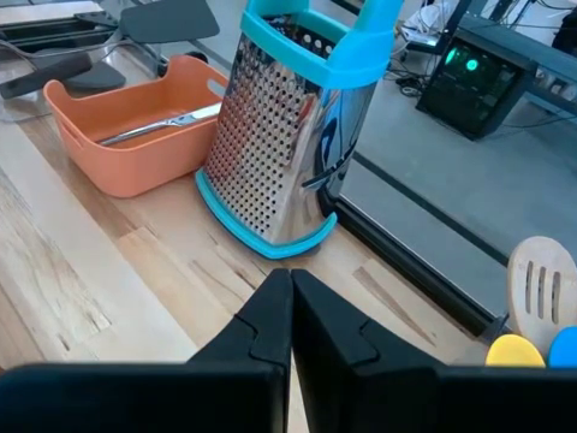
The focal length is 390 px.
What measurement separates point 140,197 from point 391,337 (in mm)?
400

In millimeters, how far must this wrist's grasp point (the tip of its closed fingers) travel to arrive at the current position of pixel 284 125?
232

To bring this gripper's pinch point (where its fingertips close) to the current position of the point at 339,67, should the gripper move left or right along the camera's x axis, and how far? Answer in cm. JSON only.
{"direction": "right", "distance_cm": 3.4}

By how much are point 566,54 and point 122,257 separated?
2971mm

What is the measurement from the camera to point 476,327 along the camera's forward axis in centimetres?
41.1

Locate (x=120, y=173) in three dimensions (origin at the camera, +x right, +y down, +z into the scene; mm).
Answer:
(-167, -42, 376)

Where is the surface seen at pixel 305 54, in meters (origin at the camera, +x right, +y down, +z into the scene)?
(0.012, -0.116, 0.283)

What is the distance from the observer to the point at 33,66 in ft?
1.581

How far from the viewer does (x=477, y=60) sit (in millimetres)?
2509

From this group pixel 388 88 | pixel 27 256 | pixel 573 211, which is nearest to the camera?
pixel 27 256

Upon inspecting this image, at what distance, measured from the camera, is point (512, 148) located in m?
2.734

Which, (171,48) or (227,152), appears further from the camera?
(171,48)

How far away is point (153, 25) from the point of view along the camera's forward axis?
48.2cm

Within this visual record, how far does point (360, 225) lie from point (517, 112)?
3152 mm

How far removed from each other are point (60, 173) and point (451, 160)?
7.777ft

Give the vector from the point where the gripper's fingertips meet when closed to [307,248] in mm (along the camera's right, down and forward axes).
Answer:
(17, 14, 296)

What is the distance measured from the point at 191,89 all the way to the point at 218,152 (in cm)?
16.3

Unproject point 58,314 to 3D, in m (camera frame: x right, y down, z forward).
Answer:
(-0.192, 0.082, 0.309)

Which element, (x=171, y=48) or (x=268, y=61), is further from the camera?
(x=171, y=48)

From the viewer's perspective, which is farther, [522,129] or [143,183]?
[522,129]

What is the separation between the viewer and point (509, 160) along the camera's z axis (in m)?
2.604

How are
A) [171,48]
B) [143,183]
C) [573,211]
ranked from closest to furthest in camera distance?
[143,183], [171,48], [573,211]

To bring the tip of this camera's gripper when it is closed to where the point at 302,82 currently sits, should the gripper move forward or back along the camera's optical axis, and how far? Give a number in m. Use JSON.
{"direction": "forward", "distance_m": 0.187}

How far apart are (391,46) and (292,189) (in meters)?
0.136

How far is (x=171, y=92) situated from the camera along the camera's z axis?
0.512m

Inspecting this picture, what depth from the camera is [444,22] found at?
345.3cm

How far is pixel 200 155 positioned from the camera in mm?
443
